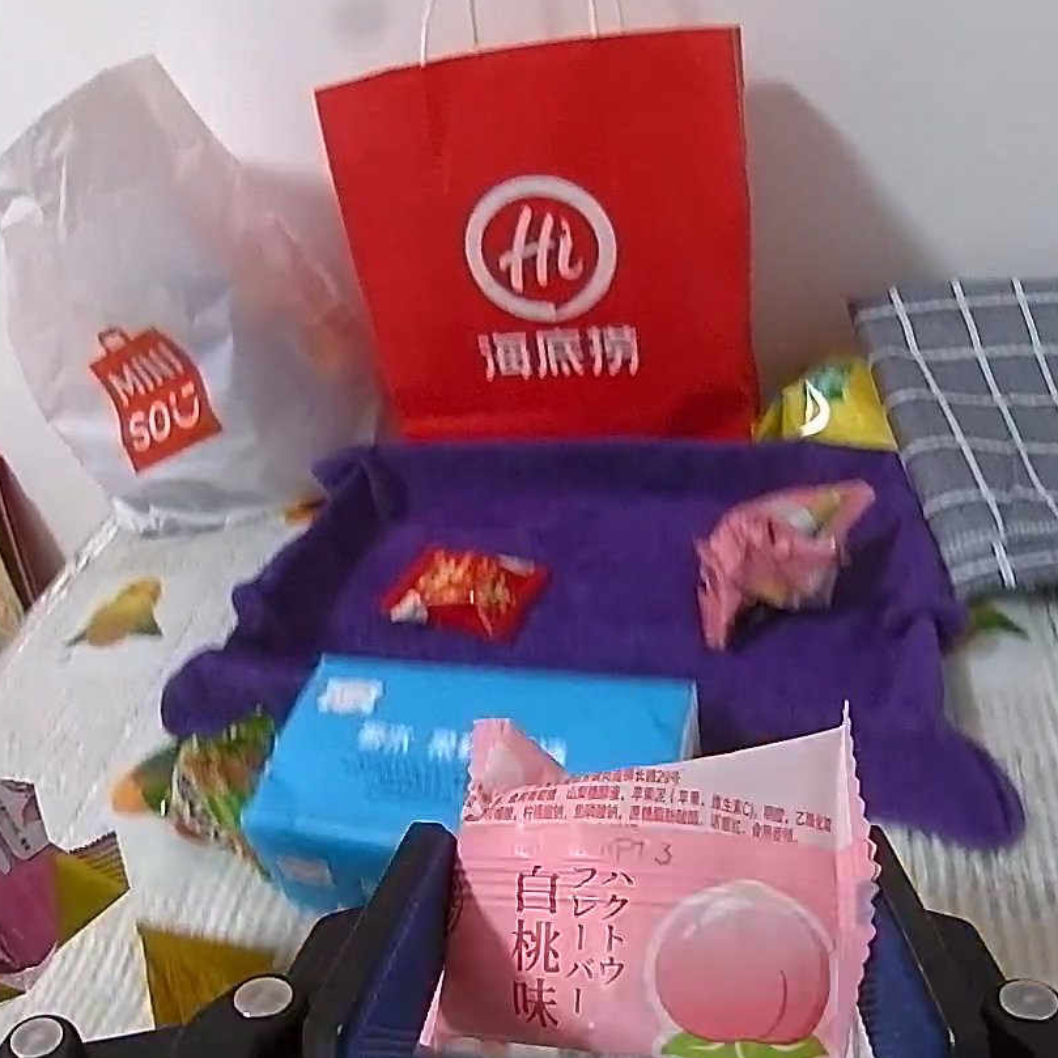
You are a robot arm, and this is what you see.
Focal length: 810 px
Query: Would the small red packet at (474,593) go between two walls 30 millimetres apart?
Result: No.
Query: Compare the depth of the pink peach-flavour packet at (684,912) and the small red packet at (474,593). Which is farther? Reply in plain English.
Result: The small red packet is further.
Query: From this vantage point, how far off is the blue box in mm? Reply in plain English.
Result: It's 272 millimetres away.
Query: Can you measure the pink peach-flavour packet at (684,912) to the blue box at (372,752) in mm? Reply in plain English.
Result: approx 203 millimetres
